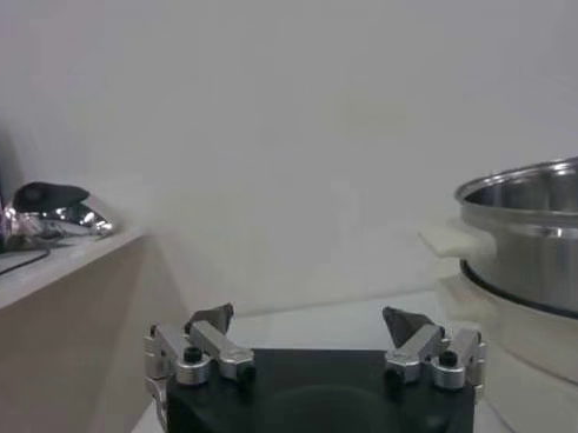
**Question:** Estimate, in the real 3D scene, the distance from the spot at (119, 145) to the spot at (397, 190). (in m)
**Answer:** Estimated: 0.515 meters.

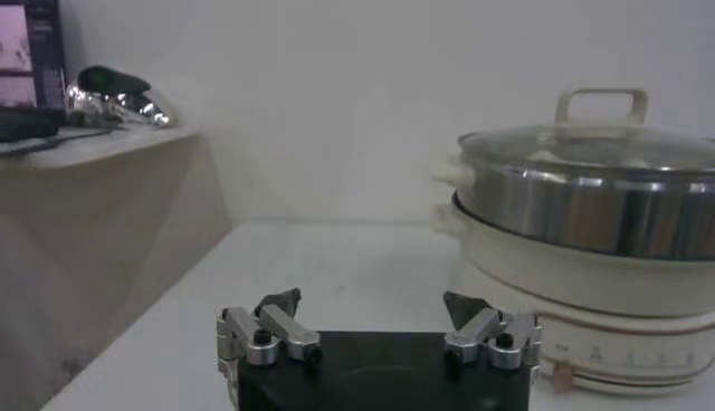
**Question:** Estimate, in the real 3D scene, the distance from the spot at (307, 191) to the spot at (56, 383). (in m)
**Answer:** Estimated: 0.956 meters.

